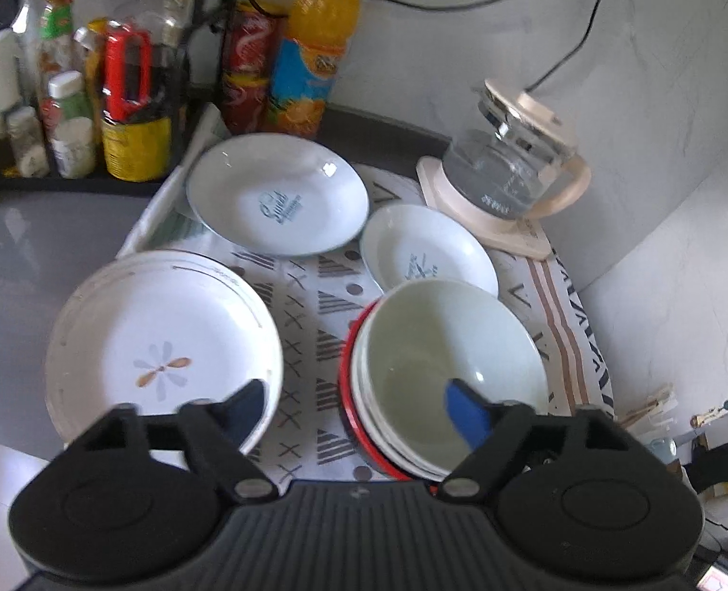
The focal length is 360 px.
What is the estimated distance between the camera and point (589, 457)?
0.061m

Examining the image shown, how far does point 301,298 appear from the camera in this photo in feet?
1.133

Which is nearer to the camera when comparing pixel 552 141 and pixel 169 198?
pixel 169 198

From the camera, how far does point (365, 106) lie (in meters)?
0.504

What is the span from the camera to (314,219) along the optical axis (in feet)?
1.337

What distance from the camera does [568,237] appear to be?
2.673 ft

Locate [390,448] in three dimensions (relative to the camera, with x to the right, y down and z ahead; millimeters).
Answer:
(17, 94, 205)

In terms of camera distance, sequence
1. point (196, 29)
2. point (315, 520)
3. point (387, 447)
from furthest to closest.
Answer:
point (196, 29), point (387, 447), point (315, 520)

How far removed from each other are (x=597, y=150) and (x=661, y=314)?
21.66 inches

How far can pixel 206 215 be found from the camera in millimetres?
337

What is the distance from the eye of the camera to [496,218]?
0.455 meters

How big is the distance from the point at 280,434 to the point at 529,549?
10.16 inches

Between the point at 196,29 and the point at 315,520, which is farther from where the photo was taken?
the point at 196,29

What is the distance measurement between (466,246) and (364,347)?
10.75 inches

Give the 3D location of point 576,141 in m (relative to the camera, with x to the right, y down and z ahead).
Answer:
(0.284, -0.206, 0.382)

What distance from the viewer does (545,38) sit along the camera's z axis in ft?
1.280

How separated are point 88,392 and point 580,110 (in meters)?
0.802
